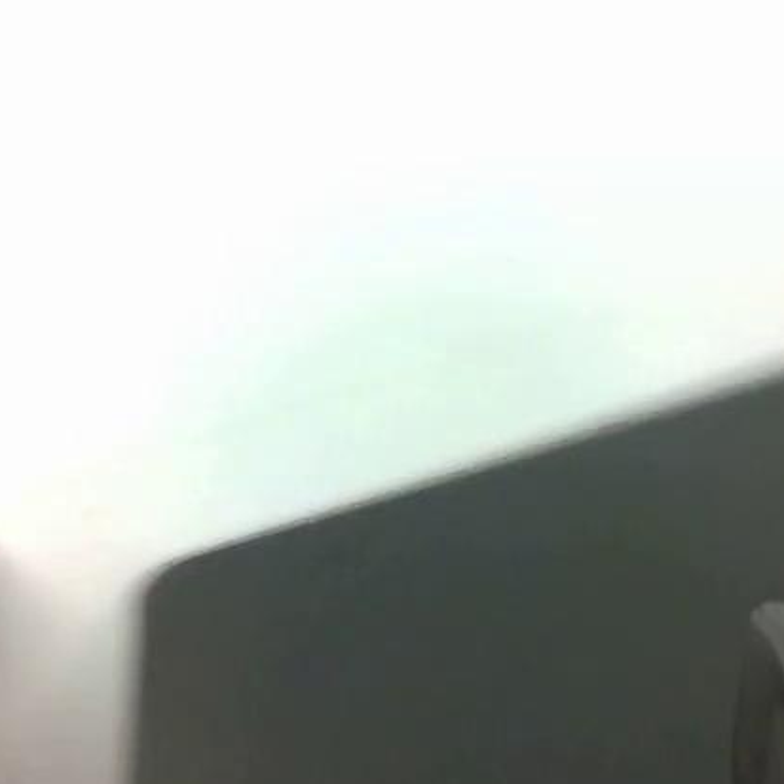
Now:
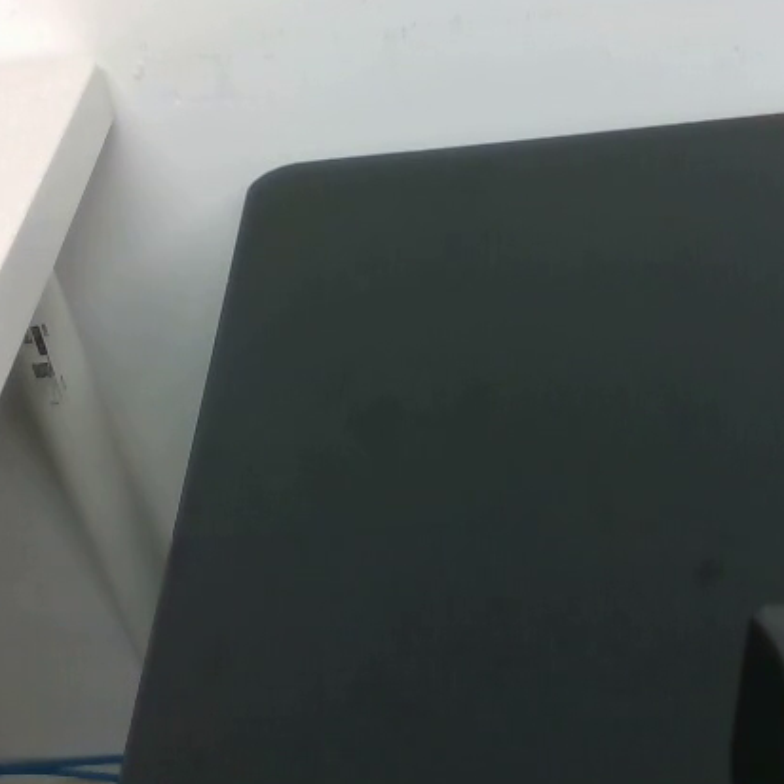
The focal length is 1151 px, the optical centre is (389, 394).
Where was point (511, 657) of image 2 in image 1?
out of view
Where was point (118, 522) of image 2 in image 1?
out of view
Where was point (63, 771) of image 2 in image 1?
out of view
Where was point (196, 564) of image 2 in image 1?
out of view
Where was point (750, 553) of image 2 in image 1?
out of view
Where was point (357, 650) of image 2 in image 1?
out of view
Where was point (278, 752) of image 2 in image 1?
out of view
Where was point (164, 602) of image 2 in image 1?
out of view
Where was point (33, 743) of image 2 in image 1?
out of view
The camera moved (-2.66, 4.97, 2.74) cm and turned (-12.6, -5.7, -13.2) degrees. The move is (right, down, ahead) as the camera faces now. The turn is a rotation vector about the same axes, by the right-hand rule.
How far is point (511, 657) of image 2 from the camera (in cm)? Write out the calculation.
Match in image 1: out of view, so can't triangulate
Depth ≈ 38.1 cm
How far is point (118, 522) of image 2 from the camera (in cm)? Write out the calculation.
Match in image 1: out of view, so can't triangulate
Depth ≈ 77.8 cm
